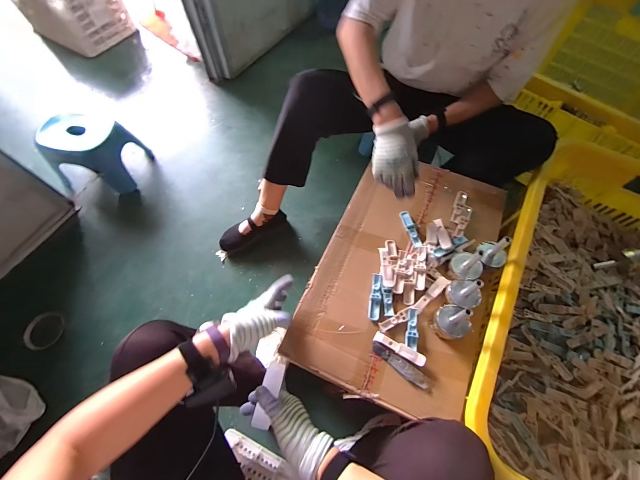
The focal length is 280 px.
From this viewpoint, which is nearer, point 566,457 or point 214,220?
point 566,457

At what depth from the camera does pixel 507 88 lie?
72.7 cm

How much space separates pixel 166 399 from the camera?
384 mm

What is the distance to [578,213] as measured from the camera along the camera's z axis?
768 mm

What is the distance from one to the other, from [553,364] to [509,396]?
0.127 m

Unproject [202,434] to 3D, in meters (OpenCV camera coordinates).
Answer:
(-0.219, 0.362, 0.531)

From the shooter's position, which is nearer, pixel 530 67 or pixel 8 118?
pixel 530 67

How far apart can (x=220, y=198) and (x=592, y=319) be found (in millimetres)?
1143

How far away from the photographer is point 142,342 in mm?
479

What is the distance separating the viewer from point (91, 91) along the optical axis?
1235 mm

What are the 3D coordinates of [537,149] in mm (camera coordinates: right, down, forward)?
(499, -209, 653)

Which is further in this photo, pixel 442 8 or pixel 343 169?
pixel 343 169

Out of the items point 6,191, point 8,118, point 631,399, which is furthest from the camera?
point 8,118

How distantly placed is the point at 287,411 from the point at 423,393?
10.06 inches

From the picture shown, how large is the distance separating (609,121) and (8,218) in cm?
168.1

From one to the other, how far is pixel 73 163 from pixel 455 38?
121.5 cm

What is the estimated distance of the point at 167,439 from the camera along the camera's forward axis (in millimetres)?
504

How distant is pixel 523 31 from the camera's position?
647mm

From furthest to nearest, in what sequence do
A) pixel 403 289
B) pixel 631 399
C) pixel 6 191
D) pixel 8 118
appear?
pixel 8 118 > pixel 6 191 > pixel 631 399 > pixel 403 289

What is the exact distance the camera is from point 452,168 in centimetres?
80.4

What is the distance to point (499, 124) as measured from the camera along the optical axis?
0.705 m

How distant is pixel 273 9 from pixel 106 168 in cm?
104.8

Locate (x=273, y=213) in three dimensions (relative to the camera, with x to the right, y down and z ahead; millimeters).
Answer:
(-154, -90, 953)
